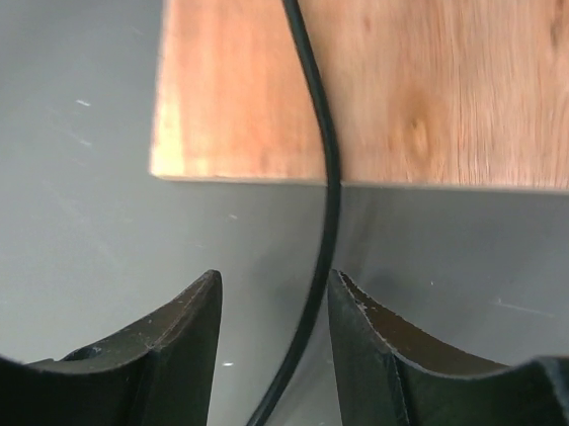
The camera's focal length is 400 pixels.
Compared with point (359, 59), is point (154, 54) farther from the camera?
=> Yes.
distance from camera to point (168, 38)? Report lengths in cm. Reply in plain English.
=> Roughly 18.5 cm.
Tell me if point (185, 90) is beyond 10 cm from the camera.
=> Yes.
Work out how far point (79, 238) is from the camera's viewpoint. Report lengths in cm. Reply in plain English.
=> Roughly 19.5 cm.
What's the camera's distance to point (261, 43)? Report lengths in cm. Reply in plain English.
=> Roughly 17.5 cm from the viewpoint.
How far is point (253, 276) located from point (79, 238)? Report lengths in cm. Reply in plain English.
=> Best guess: 9.1 cm.
